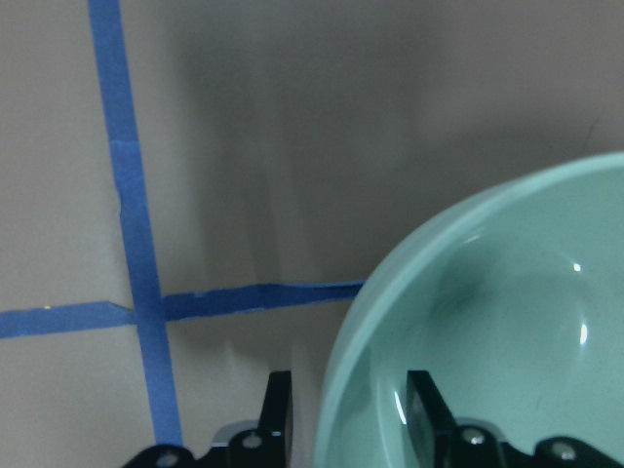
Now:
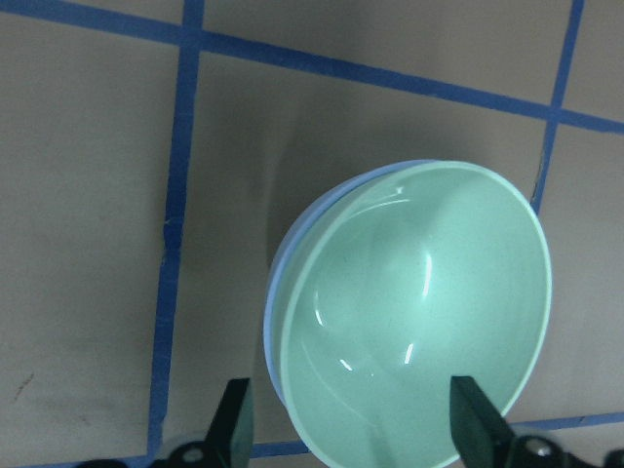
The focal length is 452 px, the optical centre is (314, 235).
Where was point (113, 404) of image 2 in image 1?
out of view
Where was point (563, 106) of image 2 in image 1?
out of view
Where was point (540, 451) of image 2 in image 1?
on the gripper
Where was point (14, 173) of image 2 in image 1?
out of view
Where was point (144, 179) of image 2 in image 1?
out of view
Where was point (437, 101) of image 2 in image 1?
out of view
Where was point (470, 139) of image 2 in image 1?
out of view
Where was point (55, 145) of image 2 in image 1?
out of view
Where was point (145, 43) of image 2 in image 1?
out of view
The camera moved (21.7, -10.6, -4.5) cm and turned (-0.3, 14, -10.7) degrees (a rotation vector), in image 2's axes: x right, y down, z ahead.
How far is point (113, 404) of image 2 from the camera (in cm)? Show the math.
In image 1: out of view, so can't triangulate
Estimated depth ≈ 25.4 cm
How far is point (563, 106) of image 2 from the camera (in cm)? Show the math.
In image 1: out of view, so can't triangulate
Estimated depth ≈ 30.9 cm
